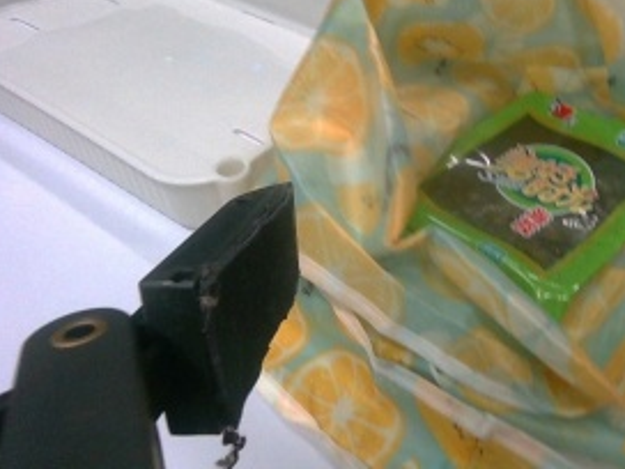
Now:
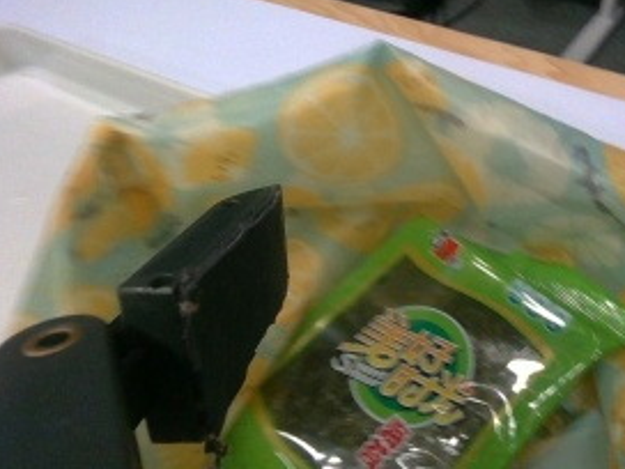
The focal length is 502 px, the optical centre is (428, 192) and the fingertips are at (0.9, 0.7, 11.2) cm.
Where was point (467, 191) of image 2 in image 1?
[602, 47]
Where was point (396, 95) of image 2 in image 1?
out of view
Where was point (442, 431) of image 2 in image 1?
[575, 216]
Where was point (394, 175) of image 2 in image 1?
[542, 32]
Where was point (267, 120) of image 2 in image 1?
out of view
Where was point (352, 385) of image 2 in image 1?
[498, 188]
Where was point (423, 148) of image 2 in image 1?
[566, 14]
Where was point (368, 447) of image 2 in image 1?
[520, 221]
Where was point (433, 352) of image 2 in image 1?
[560, 172]
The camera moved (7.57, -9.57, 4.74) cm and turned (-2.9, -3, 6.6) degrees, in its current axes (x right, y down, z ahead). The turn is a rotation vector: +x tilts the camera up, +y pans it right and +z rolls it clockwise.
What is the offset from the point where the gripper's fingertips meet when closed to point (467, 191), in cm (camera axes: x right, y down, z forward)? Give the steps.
Match in image 1: (602, 47)
Lens distortion: small
Corrected for the turn = (602, 47) rotated by (2.9, 3, -6.6) degrees = (615, -5)
Disparity in y = -5 - 191 = -196 px
Pixels from centre = -5 - 192 = -197 px
Depth = (focal length * move down - pixels from centre * move ahead) / disparity = (502 * (-9.57) - (-197) * 4.74) / (-196) = (-4804.14 - (-933.78)) / (-196) = -3870.36 / (-196) = 19.7 cm
Right of the camera = (x - centre x) * depth / focal length = (467 - 428) * 19.7 / 502 = 1.5 cm
Down from the camera = (y - centre y) * depth / focal length = (191 - 192) * 19.7 / 502 = 0.0 cm
From the fingertips = (right, down, depth) - fingertips = (1.5, 0.0, 19.7) - (0.9, 0.7, 11.2) = (0.6, -0.7, 8.5) cm
Is that point where the fingertips would close? no
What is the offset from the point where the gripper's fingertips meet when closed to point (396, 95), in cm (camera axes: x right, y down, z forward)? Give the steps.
Match in image 1: out of view, so can't triangulate
Depth by eye ~ 18.2 cm
Right of the camera = (x - centre x) * depth / focal length = (396 - 428) * 18.2 / 502 = -1.2 cm
Down from the camera = (y - centre y) * depth / focal length = (95 - 192) * 18.2 / 502 = -3.5 cm
From the fingertips = (right, down, depth) - fingertips = (-1.2, -3.5, 18.2) - (0.9, 0.7, 11.2) = (-2.1, -4.2, 7.0) cm
Is that point where the fingertips would close? no
